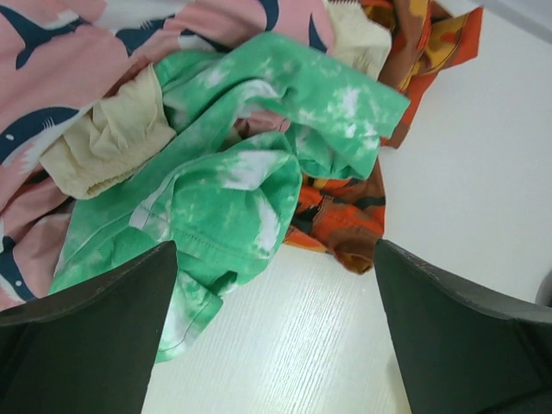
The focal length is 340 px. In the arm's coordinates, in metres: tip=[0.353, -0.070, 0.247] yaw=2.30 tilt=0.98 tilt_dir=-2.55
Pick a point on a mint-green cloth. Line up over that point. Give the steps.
Mint-green cloth: at (251, 172)
Where the gripper would land: (248, 244)
Offset right in the picture ≈ -0.001 m
Offset up in the picture ≈ 0.049 m
Picture right, in the arm's axes = (cos(yaw), sin(yaw)) = (cos(2.30), sin(2.30)) = (-0.666, 0.746)
Picture up, in the arm's axes = (-sin(yaw), cos(yaw)) = (-0.746, -0.666)
Move = offset right × picture right + offset up × picture up = -0.001 × (-0.666, 0.746) + 0.049 × (-0.746, -0.666) = (-0.036, -0.033) m
Target = tip + move = (0.353, -0.070) + (-0.036, -0.033) = (0.317, -0.103) m
Distance to move = √((-0.036)² + (-0.033)²) = 0.049 m
Lined up before the move (within 0.02 m)? 0.049 ≥ 0.02, so no
